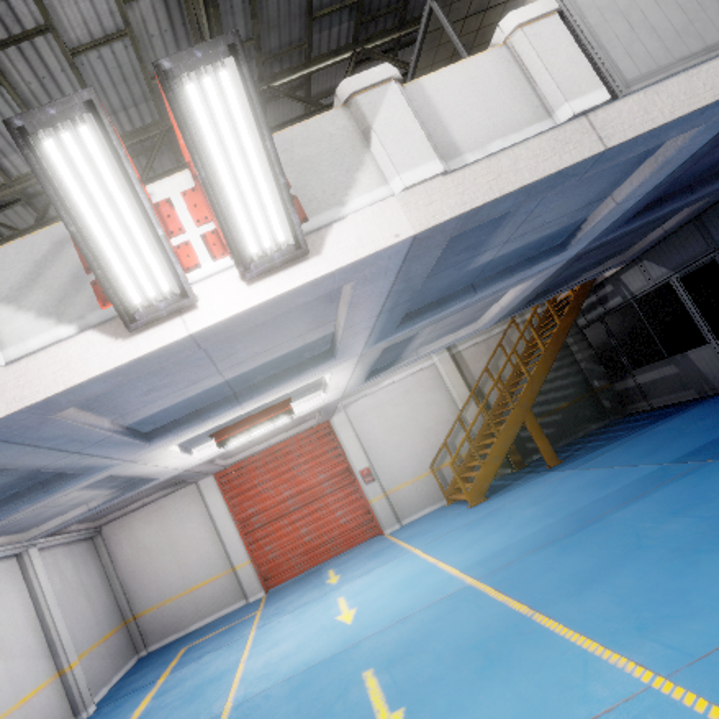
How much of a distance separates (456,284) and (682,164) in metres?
2.95

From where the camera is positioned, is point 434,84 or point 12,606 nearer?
point 434,84

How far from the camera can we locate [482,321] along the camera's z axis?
1224cm

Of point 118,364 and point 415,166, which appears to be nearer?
point 118,364

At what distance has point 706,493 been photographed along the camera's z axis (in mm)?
7068

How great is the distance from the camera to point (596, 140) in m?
5.04

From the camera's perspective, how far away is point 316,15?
29.6 feet

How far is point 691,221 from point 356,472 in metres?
10.2

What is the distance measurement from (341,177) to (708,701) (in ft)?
15.1

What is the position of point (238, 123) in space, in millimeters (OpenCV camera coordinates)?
(-877, -1652, 3751)

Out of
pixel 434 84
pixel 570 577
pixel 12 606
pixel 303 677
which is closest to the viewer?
pixel 434 84

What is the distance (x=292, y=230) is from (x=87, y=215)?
154cm

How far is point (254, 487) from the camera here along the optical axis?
15.3 metres

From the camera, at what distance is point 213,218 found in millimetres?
4435

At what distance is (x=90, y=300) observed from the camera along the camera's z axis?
4197 mm

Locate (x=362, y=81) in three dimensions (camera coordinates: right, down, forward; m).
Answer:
(0.00, -2.45, 4.86)

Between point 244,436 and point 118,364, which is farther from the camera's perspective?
point 244,436

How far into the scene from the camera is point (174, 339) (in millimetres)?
4157

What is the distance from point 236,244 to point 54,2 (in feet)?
17.4

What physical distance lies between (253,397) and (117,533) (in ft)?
32.4

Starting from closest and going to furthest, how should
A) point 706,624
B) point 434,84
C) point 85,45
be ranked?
point 706,624, point 434,84, point 85,45

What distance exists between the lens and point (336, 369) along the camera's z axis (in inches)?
345

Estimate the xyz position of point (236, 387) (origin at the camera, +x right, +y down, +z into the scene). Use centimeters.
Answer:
(-179, 42, 734)
